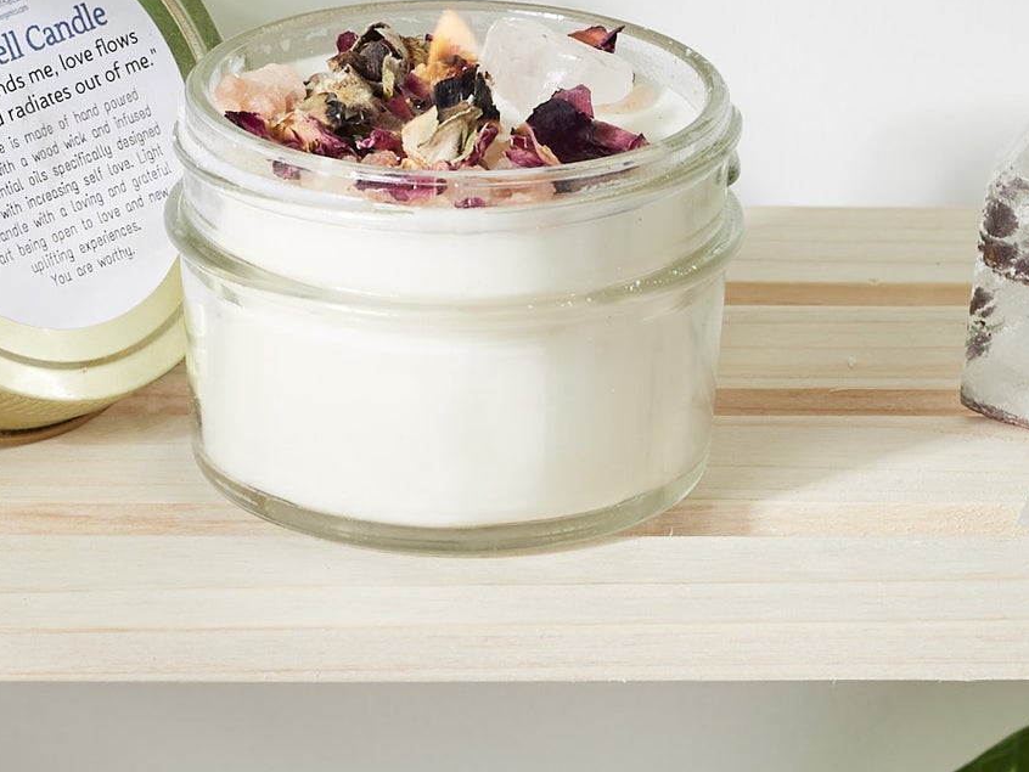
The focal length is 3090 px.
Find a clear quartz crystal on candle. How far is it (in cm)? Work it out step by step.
Position in the image: (551, 66)
Edges: (482, 50), (633, 86)
Apparent span = sqrt((633 - 482)^2 + (86 - 50)^2) = 155 px
Actual span: about 2.0 cm
Depth = focal length * actual span / apparent span = 3090 * 2.0 / 155 = 39.9 cm
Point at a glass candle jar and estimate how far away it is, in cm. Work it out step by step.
Position in the image: (453, 313)
Edges: (189, 308), (717, 319)
Apparent span = sqrt((717 - 189)^2 + (319 - 308)^2) = 528 px
Actual span: about 6.5 cm
Depth = focal length * actual span / apparent span = 3090 * 6.5 / 528 = 38.0 cm
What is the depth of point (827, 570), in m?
0.386
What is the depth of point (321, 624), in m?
0.372
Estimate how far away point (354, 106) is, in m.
0.393
